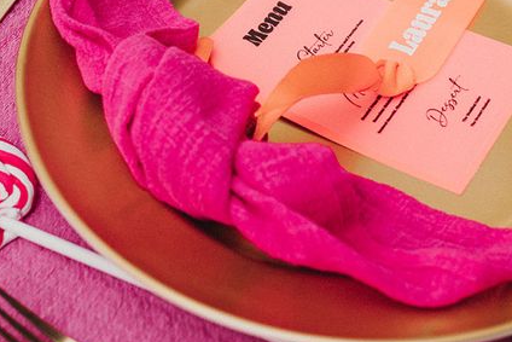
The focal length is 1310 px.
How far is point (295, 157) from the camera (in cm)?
53.0
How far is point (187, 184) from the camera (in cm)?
53.5
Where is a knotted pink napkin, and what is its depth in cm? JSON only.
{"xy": [242, 171], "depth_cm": 53.7}
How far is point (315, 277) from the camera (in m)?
0.540
